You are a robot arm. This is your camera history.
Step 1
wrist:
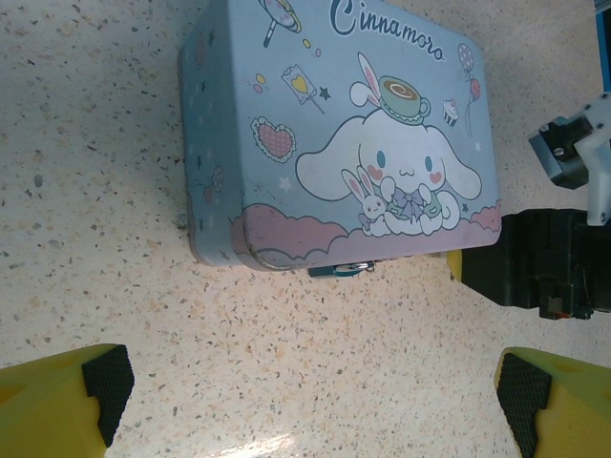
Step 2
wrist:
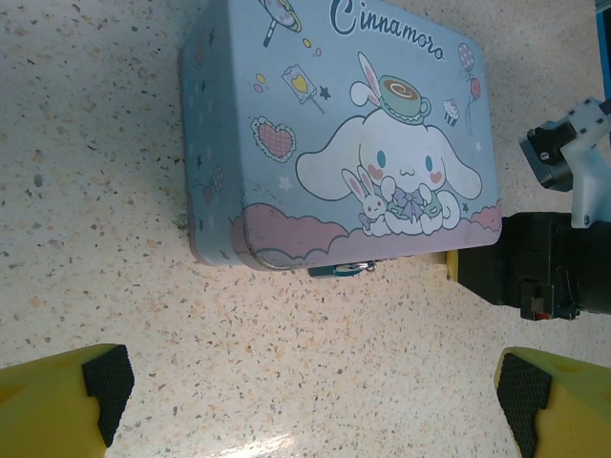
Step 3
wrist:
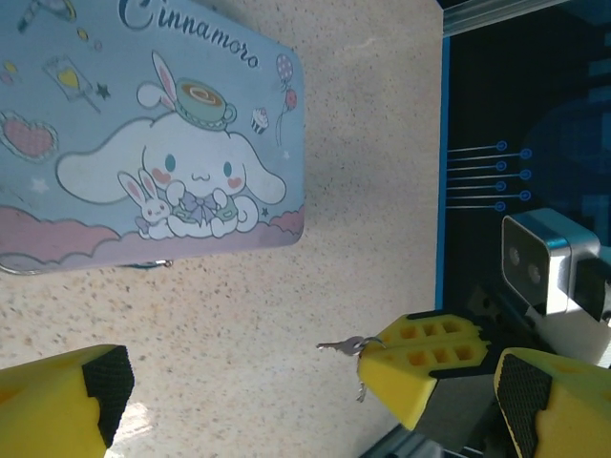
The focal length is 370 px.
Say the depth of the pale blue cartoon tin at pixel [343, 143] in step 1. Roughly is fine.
0.16 metres

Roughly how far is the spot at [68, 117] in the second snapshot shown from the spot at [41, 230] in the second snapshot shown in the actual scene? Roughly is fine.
0.05 metres

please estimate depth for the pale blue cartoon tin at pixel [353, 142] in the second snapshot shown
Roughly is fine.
0.17 metres

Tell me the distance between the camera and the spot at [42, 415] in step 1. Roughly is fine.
0.06 metres

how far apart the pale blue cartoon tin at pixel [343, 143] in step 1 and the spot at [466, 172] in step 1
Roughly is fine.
0.09 metres

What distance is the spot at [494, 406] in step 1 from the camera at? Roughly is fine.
0.33 metres

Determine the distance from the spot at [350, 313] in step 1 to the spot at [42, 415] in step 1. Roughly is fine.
0.20 metres

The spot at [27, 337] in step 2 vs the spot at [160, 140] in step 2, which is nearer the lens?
The spot at [27, 337] in step 2

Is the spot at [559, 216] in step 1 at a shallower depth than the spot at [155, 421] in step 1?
No

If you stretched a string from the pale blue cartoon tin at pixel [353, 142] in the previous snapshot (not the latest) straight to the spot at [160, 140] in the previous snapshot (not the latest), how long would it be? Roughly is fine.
0.10 metres

